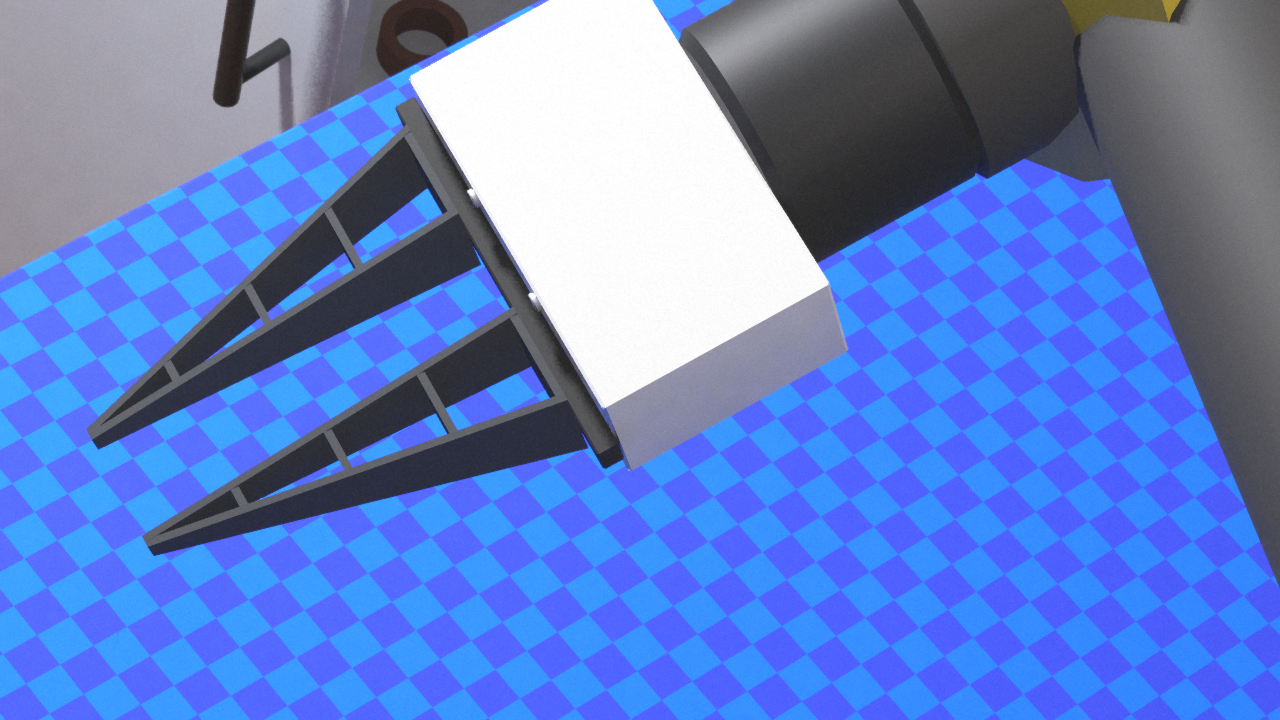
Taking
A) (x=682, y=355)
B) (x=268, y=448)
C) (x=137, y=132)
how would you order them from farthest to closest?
(x=137, y=132)
(x=268, y=448)
(x=682, y=355)

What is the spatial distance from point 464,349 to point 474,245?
0.034 meters

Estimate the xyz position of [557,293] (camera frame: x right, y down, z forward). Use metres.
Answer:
(-0.020, -0.016, 1.119)

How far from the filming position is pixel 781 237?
111.5 centimetres

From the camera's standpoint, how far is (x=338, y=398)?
55.81 inches

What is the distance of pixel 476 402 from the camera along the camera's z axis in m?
1.426

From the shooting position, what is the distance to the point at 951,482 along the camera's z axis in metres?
1.440

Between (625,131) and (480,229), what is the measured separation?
1.78 inches

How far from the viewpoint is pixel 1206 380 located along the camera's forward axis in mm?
1066

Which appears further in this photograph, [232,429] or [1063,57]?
[232,429]

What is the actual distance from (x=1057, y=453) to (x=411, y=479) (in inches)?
14.80

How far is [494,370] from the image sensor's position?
114.2cm

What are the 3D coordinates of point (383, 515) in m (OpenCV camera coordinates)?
(-0.079, 0.048, 1.396)

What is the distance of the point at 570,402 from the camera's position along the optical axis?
44.17 inches

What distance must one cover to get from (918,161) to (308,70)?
74.0cm

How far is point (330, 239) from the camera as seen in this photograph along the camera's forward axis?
3.803ft

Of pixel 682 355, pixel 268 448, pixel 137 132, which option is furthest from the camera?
pixel 137 132

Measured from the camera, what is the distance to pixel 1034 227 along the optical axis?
1.504 m

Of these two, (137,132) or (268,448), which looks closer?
(268,448)

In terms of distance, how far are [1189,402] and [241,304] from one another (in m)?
0.428

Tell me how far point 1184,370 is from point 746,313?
40.3 cm

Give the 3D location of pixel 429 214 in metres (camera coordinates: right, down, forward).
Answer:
(-0.068, -0.047, 1.464)

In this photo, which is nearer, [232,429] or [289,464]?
[289,464]
